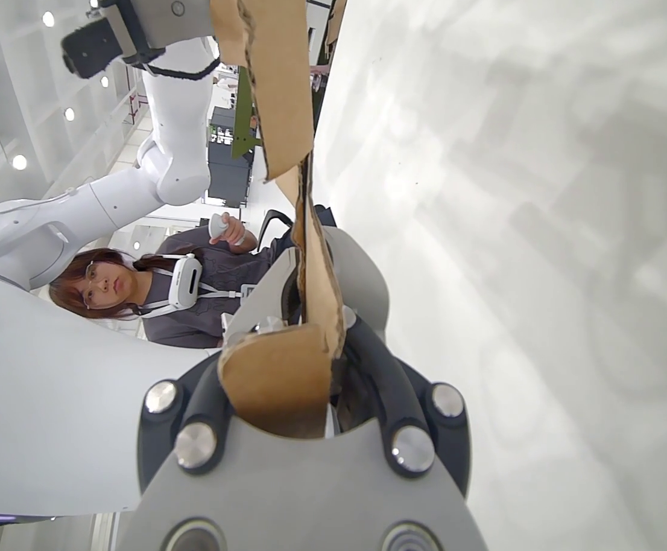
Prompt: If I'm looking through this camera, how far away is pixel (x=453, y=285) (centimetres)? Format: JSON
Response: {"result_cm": 24.9}

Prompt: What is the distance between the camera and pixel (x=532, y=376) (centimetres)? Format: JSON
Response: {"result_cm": 18.5}

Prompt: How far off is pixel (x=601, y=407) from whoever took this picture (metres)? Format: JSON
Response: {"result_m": 0.147}

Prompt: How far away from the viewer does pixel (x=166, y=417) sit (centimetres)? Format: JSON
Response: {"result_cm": 6.4}

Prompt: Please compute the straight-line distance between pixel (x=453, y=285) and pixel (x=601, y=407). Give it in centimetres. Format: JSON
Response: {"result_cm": 12.3}

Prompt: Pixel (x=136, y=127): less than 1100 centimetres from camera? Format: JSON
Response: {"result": true}

